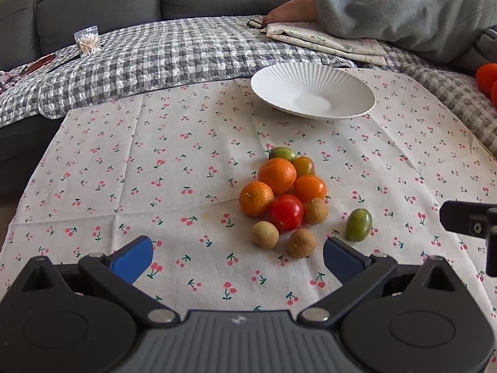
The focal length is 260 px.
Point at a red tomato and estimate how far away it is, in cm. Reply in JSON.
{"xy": [287, 211], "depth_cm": 25.4}
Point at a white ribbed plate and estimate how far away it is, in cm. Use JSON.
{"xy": [308, 90], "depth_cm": 47.0}
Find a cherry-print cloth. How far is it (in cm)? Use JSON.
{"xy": [160, 165], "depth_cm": 35.4}
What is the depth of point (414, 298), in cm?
5.8
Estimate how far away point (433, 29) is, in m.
0.48
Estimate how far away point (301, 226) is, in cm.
27.0
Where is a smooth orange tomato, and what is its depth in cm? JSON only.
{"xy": [308, 187], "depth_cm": 28.1}
